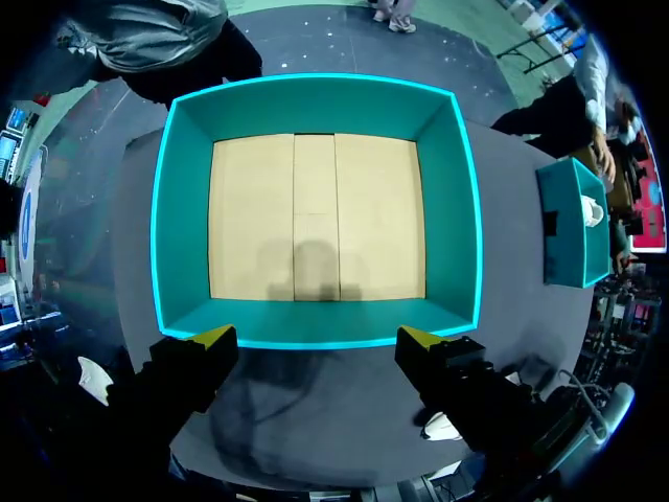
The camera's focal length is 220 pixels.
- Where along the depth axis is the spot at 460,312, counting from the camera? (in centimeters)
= 23.5
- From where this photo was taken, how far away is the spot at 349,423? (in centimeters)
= 34.4
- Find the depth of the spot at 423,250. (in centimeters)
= 33.8
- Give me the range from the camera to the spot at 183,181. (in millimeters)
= 245
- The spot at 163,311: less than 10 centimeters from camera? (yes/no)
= No.
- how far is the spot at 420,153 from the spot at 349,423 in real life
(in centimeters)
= 52.3
